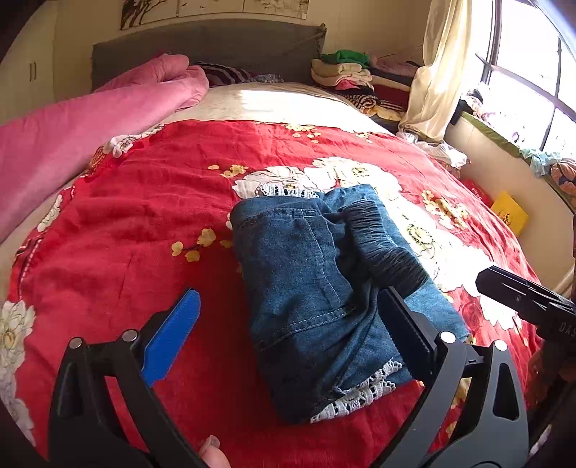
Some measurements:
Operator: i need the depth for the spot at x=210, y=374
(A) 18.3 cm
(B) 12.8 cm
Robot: (B) 12.8 cm
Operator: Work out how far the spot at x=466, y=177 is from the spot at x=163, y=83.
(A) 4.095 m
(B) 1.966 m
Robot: (B) 1.966 m
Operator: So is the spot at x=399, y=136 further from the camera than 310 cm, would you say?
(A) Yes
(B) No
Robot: (B) No
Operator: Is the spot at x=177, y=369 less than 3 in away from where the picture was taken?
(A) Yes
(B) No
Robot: (B) No
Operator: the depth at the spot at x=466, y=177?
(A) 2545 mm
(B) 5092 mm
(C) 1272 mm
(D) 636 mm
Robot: (C) 1272 mm
